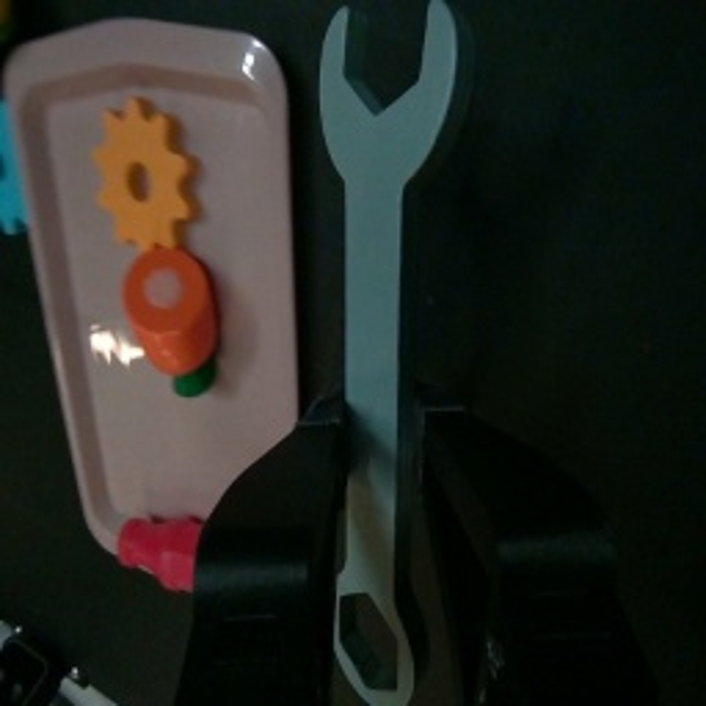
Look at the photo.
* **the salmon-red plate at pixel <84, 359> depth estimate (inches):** 9.2
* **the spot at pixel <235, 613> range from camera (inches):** 2.8
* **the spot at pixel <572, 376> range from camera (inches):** 6.1
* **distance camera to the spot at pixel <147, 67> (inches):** 6.9
